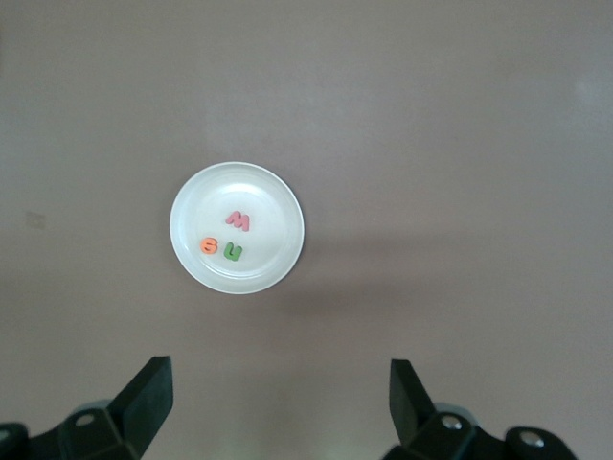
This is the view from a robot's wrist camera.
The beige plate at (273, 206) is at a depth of 56.0 centimetres.
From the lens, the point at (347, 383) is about 60.8 centimetres away.
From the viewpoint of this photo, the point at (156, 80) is 53.9 centimetres away.
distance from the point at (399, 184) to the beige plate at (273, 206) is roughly 19.3 centimetres
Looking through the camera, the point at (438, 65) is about 53.0 centimetres away.
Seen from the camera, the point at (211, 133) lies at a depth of 55.0 centimetres.
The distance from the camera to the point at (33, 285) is 59.2 centimetres.
